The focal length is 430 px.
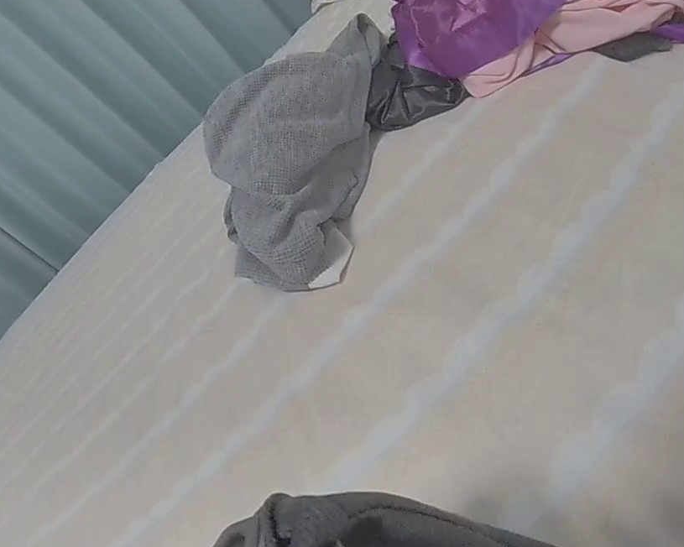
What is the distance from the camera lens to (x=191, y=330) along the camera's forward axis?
39.6 centimetres

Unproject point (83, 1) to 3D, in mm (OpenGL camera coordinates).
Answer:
(-758, 861, -1064)

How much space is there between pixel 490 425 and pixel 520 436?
1.5cm

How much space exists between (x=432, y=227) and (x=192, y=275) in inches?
11.50

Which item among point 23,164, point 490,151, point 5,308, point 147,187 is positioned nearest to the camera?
point 490,151

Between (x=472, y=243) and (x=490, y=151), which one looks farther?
(x=490, y=151)

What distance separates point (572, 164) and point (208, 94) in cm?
134.8

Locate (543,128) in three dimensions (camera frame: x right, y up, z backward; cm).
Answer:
(14.4, 10.2, -29.4)

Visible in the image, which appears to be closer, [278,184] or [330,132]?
[278,184]

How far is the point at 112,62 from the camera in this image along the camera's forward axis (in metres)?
1.181

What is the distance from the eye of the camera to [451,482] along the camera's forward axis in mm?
181

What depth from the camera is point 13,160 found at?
3.819ft

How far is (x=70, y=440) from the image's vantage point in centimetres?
40.6

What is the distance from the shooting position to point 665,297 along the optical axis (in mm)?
178

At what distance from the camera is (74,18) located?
1.074m

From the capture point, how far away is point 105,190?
1.335 metres

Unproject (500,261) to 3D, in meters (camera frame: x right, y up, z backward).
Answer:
(0.091, 0.007, -0.247)

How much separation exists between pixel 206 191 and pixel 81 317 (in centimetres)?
30.6

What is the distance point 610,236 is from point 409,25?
0.898 feet

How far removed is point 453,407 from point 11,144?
1.545 meters

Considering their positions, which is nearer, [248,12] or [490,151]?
[490,151]

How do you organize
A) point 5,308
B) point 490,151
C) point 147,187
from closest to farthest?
point 490,151 < point 147,187 < point 5,308

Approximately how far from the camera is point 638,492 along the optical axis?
0.453 ft
